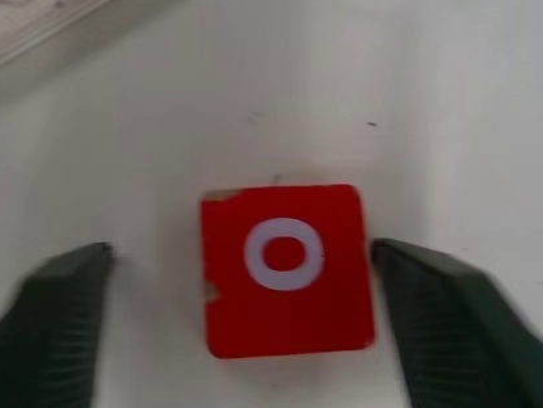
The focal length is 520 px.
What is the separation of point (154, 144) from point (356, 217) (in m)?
0.044

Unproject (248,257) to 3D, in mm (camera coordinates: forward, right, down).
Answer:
(95, -4, 10)

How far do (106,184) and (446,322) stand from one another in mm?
69

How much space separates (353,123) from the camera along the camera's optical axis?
0.373ft

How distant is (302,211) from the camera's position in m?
0.097

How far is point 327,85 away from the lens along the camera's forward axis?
0.374ft

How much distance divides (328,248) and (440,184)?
33 mm

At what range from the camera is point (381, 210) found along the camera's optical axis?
11.2 centimetres

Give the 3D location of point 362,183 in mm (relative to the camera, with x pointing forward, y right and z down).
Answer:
(112, 19, -4)

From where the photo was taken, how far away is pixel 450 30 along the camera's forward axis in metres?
0.119

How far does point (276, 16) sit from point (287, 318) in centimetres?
6.5

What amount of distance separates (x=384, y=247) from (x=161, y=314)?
46 mm

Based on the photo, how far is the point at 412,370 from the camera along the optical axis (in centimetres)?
8.8

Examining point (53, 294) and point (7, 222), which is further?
point (7, 222)

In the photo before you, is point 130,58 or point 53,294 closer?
point 53,294

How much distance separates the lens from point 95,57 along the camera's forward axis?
0.354ft

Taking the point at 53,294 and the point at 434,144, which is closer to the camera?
the point at 53,294

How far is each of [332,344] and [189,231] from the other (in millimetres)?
36

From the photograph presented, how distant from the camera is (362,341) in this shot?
0.096 m

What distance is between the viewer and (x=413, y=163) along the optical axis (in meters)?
0.114

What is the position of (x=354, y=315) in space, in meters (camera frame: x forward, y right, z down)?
(0.096, 0.015, 0.020)
